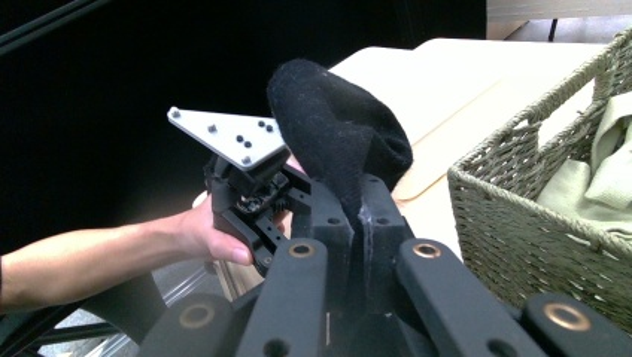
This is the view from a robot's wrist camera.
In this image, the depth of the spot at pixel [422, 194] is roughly 370 mm.
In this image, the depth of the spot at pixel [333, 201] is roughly 91 mm.
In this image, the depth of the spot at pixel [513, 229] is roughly 194 mm.
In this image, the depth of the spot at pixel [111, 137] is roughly 1162 mm.
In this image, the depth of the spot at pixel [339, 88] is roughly 114 mm.
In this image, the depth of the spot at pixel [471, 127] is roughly 360 mm.
